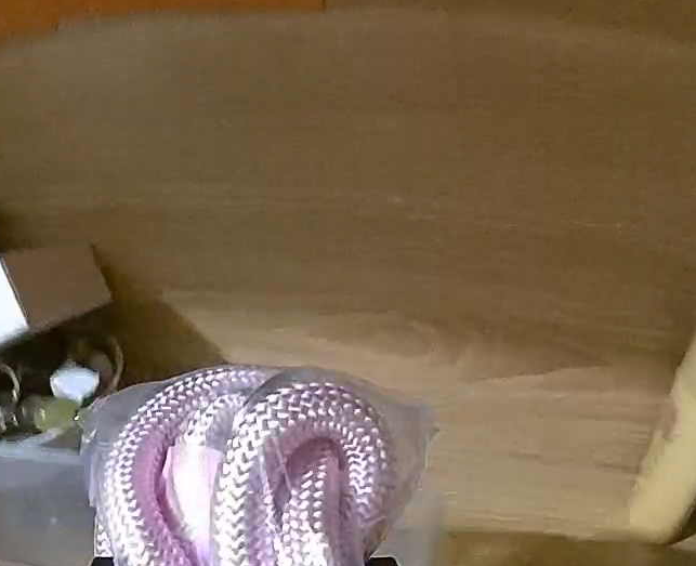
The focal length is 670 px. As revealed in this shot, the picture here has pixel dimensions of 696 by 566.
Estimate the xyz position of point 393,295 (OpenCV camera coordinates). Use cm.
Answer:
(2.0, 0.5, 30.0)

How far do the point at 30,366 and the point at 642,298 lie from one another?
27.5cm

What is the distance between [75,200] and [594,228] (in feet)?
0.77

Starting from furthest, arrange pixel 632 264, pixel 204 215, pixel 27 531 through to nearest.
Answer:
pixel 204 215
pixel 632 264
pixel 27 531

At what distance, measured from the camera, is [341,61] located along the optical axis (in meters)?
0.26

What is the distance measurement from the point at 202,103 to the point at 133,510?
0.669ft

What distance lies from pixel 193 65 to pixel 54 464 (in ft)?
0.55

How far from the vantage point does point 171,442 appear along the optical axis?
4.73 inches

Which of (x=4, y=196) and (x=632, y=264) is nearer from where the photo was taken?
(x=632, y=264)

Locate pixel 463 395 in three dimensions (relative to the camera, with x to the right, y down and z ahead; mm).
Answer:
(56, 52, 317)

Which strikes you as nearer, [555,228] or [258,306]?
[555,228]

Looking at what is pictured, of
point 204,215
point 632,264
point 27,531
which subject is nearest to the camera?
point 27,531

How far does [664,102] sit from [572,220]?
0.06 m

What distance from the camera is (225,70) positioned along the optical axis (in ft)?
0.87

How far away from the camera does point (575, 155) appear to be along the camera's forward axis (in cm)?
25.7

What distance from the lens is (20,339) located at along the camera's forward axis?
0.27 meters

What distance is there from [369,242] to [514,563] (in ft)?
0.50

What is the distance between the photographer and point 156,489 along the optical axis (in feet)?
0.37

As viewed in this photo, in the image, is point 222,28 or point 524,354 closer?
point 222,28

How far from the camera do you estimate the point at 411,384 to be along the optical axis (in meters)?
0.32

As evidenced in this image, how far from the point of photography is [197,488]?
0.11 meters

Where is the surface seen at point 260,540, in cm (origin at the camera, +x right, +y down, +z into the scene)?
(-1.3, 4.0, 9.9)

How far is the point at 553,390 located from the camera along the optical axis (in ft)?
1.00
